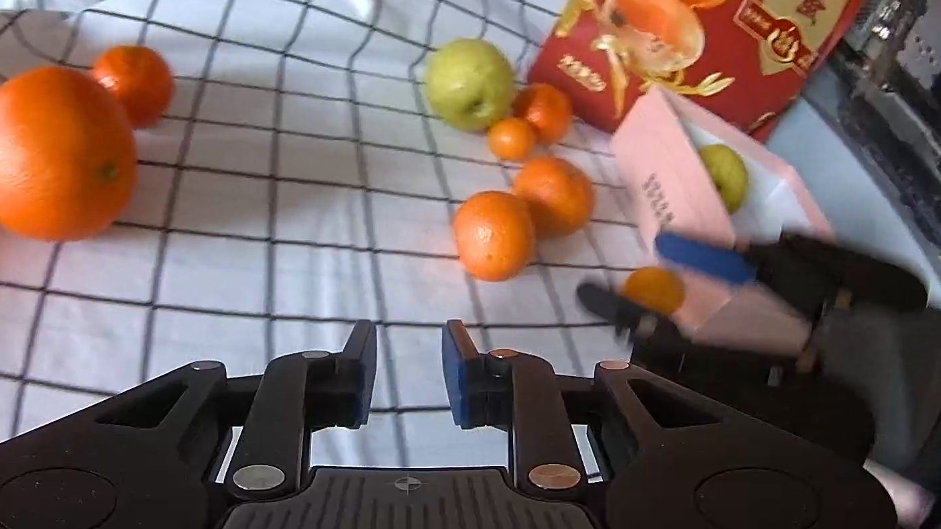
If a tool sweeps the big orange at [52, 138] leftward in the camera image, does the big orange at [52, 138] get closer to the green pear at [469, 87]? No.
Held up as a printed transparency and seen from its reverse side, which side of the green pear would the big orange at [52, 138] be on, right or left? Right.
